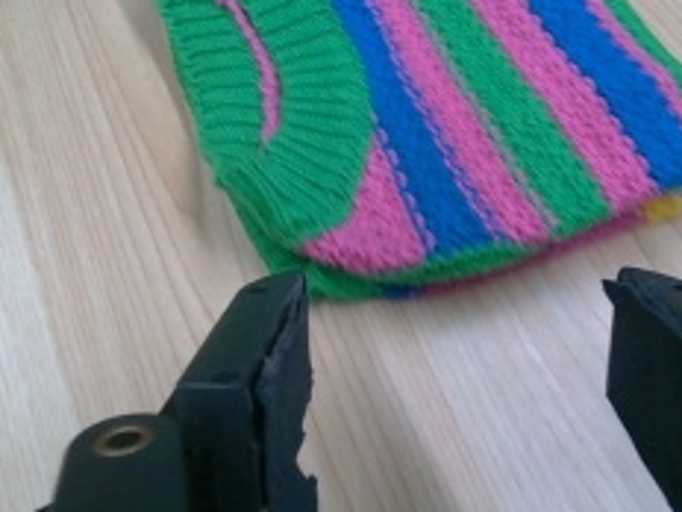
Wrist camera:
The spot at pixel (583,489) is at a depth of 14.0 cm.
Of the spot at pixel (389,4) and the spot at pixel (16,289), the lower depth value goes to the spot at pixel (16,289).
Relative to the camera, the spot at pixel (318,363) sits at a depth of 15.2 cm.
Between the spot at pixel (339,122) and the spot at pixel (507,107), the distance is 4.3 cm.
The spot at pixel (507,107) lies at roughly 16.0 cm from the camera.
